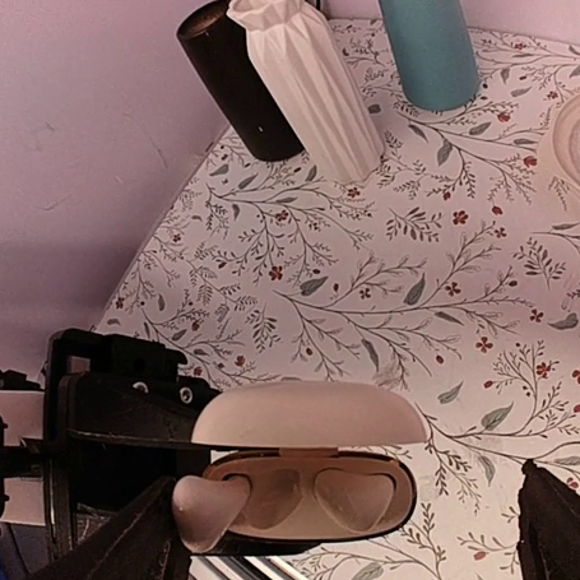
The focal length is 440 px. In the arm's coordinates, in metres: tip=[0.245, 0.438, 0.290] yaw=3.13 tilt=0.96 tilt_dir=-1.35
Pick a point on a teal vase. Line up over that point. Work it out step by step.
Teal vase: at (420, 5)
Spot straight below the gripper: (353, 500)
Offset right in the picture ≈ 0.043 m
Offset up in the picture ≈ 0.409 m
Picture right, in the arm's axes = (cos(yaw), sin(yaw)) = (cos(3.13), sin(3.13)) = (-1.000, 0.012)
Picture up, in the arm's axes = (-sin(yaw), cos(yaw)) = (-0.012, -1.000)
Move = offset right · picture right + offset up · picture up = 0.043 · (-1.000, 0.012) + 0.409 · (-0.012, -1.000) = (-0.048, -0.408) m
New position = tip + move = (0.245, 0.438) + (-0.048, -0.408) = (0.197, 0.030) m
Length of the move = √((-0.048)² + (-0.408)²) = 0.411 m
Already lined up (within 0.02 m)? 0.411 ≥ 0.02, so no
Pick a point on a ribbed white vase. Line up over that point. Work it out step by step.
Ribbed white vase: at (296, 56)
Spot straight below the gripper: (353, 500)
Offset right in the picture ≈ -0.071 m
Offset up in the picture ≈ 0.329 m
Picture right, in the arm's axes = (cos(yaw), sin(yaw)) = (cos(3.13), sin(3.13)) = (-1.000, 0.012)
Picture up, in the arm's axes = (-sin(yaw), cos(yaw)) = (-0.012, -1.000)
Move = offset right · picture right + offset up · picture up = -0.071 · (-1.000, 0.012) + 0.329 · (-0.012, -1.000) = (0.067, -0.330) m
New position = tip + move = (0.245, 0.438) + (0.067, -0.330) = (0.312, 0.108) m
Length of the move = √(0.067² + (-0.330)²) = 0.337 m
Already lined up (within 0.02 m)? 0.337 ≥ 0.02, so no
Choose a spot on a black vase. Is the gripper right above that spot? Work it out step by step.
Black vase: at (213, 41)
Spot straight below the gripper: (353, 500)
Offset right in the picture ≈ -0.162 m
Offset up in the picture ≈ 0.399 m
Picture right, in the arm's axes = (cos(yaw), sin(yaw)) = (cos(3.13), sin(3.13)) = (-1.000, 0.012)
Picture up, in the arm's axes = (-sin(yaw), cos(yaw)) = (-0.012, -1.000)
Move = offset right · picture right + offset up · picture up = -0.162 · (-1.000, 0.012) + 0.399 · (-0.012, -1.000) = (0.157, -0.401) m
New position = tip + move = (0.245, 0.438) + (0.157, -0.401) = (0.402, 0.037) m
Length of the move = √(0.157² + (-0.401)²) = 0.431 m
Lined up (within 0.02 m)? 0.431 ≥ 0.02, so no
